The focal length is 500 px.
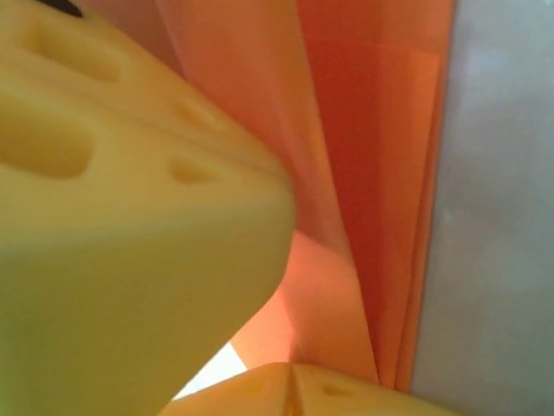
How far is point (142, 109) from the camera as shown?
5.6cm

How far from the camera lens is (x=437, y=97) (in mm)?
61

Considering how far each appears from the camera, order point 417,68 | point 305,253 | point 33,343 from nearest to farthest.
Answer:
point 33,343 → point 417,68 → point 305,253

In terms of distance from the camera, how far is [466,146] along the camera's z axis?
61 millimetres

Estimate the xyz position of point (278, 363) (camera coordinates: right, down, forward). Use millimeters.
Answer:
(0, 28, 88)

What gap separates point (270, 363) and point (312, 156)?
3.9cm

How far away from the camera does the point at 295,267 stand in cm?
8.4

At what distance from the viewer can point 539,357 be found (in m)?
0.063

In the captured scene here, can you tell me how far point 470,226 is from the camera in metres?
0.063

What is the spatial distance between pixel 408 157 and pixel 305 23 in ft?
0.079

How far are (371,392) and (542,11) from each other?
0.057 metres

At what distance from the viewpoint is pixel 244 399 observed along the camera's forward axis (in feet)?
0.248

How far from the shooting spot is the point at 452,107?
0.199 feet

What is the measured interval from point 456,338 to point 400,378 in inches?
0.53

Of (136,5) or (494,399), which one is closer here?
(494,399)

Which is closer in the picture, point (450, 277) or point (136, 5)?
point (450, 277)

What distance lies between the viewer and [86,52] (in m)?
0.060

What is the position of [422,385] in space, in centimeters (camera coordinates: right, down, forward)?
(2.2, 2.7, 7.6)

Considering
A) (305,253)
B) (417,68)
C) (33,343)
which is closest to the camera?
(33,343)

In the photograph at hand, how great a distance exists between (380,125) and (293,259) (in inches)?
1.13

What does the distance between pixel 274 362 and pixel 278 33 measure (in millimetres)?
60

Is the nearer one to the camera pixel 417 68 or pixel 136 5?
pixel 417 68

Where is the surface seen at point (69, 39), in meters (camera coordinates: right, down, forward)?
(-0.025, -0.020, 0.059)
